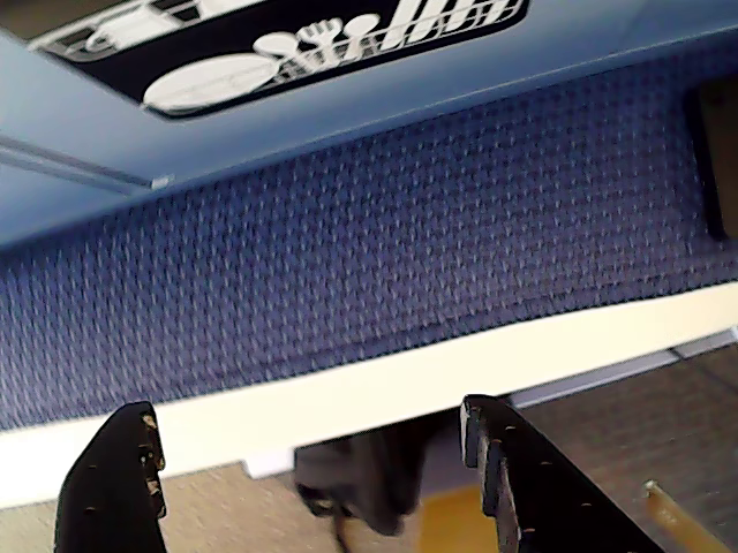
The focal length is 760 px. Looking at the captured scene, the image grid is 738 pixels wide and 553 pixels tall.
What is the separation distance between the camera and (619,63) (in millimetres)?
237

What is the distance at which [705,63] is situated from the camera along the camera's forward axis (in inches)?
9.18

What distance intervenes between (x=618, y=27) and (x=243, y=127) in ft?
0.35

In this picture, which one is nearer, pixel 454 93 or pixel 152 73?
pixel 152 73

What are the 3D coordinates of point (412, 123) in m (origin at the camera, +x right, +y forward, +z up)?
(0.005, 0.244, 0.048)

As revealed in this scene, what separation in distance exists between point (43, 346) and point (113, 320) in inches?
1.15

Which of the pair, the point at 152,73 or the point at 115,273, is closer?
the point at 152,73

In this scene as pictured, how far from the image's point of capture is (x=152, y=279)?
0.830ft

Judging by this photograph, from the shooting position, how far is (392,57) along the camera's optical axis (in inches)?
7.26

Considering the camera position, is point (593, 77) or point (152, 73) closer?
point (152, 73)

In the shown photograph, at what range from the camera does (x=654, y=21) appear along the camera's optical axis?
0.20 meters

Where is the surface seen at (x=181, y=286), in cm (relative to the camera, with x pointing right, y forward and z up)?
(-7.2, 25.3, -0.5)

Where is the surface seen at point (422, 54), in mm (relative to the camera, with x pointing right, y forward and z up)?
(7, 189, 55)

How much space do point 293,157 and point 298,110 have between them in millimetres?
41

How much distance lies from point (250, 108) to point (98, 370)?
12.0 centimetres

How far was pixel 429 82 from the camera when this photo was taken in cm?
21.2

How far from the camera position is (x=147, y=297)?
25.4 centimetres

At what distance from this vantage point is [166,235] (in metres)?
0.25

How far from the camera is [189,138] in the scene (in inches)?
8.12

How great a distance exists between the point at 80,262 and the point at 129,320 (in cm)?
2.6

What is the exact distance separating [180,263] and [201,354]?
0.104 feet
